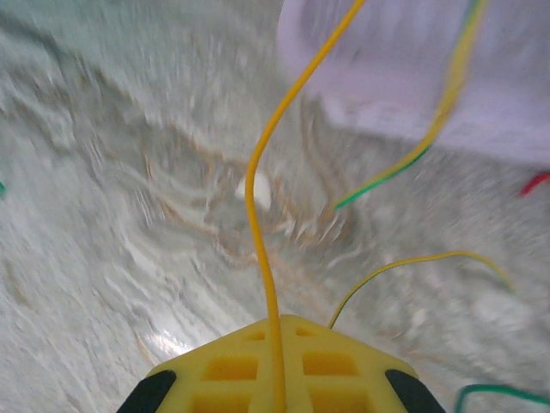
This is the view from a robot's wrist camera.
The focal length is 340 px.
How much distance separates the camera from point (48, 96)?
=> 9 inches
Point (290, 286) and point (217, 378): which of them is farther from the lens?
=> point (290, 286)
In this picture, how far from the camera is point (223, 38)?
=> 8 inches
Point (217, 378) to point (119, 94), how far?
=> 7 inches
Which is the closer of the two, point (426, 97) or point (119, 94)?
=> point (426, 97)
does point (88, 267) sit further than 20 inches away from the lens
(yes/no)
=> no
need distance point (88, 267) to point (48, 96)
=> 5 inches
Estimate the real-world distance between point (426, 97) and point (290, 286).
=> 5 inches
